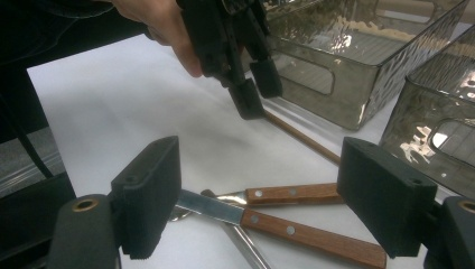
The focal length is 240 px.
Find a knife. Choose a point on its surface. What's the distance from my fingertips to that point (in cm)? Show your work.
Where the fingertips would meet: pixel (256, 148), depth ~ 11.2 cm
Knife: pixel (359, 251), depth ~ 15.7 cm
Forward = object depth - fingertip depth = 15.7 - 11.2 = 4.5 cm
Right of the fingertips ~ 7.1 cm
Down from the fingertips ~ 7.0 cm
Total distance = sqrt(forward**2 + right**2 + down**2) = sqrt(4.5**2 + 7.1**2 + 7.0**2) = 10.9 cm
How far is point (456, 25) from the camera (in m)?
0.335
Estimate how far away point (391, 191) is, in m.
0.071
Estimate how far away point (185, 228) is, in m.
0.192
